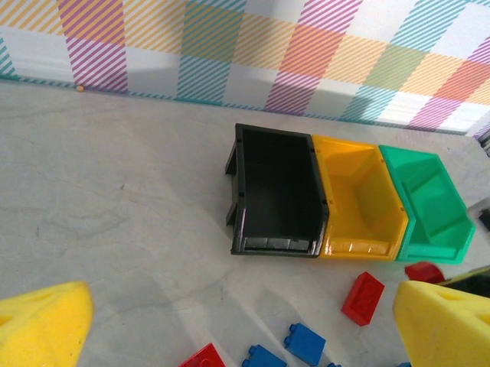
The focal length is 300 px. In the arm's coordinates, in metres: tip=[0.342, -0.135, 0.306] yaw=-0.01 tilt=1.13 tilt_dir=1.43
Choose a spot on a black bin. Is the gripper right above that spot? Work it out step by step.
Black bin: pixel (276, 192)
Spot straight below the gripper: below the image
Offset right in the image ≈ 0.131 m
Offset up in the image ≈ 0.256 m
Image right, in the arm's axes = (cos(yaw), sin(yaw)) = (cos(-0.01), sin(-0.01)) = (1.000, -0.010)
Image up, in the arm's axes = (-sin(yaw), cos(yaw)) = (0.010, 1.000)
Move = offset right × image right + offset up × image up = 0.131 × (1.000, -0.010) + 0.256 × (0.010, 1.000) = (0.134, 0.255) m
New position = tip + move = (0.342, -0.135) + (0.134, 0.255) = (0.476, 0.120) m
Length of the move = √(0.134² + 0.255²) = 0.288 m
Lined up (within 0.02 m)? 0.288 ≥ 0.02, so no
